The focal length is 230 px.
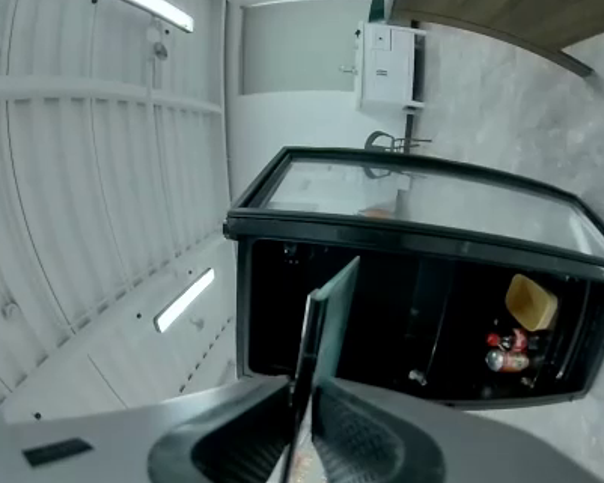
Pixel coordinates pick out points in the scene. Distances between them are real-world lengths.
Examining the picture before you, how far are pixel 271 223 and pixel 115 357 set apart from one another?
2522mm

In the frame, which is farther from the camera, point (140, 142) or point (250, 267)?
point (140, 142)

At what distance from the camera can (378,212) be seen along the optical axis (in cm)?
42.3

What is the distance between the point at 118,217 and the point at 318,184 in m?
2.184

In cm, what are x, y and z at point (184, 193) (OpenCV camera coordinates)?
(-151.3, -64.7, 275.5)

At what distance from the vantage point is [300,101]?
2930mm

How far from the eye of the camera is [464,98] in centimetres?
137.5

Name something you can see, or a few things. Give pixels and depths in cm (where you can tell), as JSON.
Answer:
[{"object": "cans", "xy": [506, 361]}, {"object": "open fridge", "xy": [262, 306], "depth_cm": 47.5}, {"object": "tub", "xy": [533, 301]}, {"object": "shelf", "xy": [321, 327]}]

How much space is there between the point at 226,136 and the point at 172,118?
1012 mm

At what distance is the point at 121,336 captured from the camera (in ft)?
5.932

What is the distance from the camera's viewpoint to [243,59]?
114.88 inches

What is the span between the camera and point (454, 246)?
331 millimetres

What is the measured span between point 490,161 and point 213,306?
3980 millimetres

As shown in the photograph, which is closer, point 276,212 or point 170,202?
point 276,212

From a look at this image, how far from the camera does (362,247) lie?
365mm

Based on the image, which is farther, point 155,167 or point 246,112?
point 246,112

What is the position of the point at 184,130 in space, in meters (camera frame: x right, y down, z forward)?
(-1.468, -1.435, 2.585)

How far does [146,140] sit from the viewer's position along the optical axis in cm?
204.1
